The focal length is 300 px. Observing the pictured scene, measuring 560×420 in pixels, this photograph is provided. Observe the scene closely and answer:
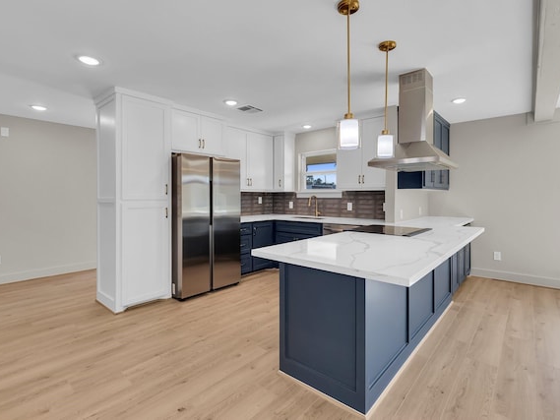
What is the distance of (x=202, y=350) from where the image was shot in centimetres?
240

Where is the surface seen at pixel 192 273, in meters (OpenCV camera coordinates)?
(-1.03, 0.75, 3.57)

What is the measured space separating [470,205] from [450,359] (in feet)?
9.66

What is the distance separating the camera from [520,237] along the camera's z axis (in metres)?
4.08

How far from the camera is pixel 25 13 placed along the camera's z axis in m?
1.89

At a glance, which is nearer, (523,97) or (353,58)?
(353,58)

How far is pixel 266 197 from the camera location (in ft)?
18.5

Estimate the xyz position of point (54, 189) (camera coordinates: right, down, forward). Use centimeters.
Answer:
(-343, -31, 468)

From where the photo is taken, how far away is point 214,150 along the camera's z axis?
412cm

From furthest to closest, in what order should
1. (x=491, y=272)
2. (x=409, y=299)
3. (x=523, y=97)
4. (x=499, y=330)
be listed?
(x=491, y=272) > (x=523, y=97) > (x=499, y=330) > (x=409, y=299)

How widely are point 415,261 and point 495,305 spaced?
8.38 ft

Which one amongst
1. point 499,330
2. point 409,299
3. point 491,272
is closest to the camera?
point 409,299

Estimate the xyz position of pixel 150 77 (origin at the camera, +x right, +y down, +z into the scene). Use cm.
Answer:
(-121, -124, 286)

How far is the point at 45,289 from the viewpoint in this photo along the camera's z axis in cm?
398

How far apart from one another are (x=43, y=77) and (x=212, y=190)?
1904 mm

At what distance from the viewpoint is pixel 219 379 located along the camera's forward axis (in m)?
2.04

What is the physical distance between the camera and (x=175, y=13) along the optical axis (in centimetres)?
189

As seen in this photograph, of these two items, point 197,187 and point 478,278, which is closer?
point 197,187

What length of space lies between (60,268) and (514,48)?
6088 millimetres

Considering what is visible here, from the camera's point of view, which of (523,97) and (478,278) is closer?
(523,97)

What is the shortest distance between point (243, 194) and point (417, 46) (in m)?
3.60

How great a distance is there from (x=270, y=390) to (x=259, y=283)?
2.31 metres

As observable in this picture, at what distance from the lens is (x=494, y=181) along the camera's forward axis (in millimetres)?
4234
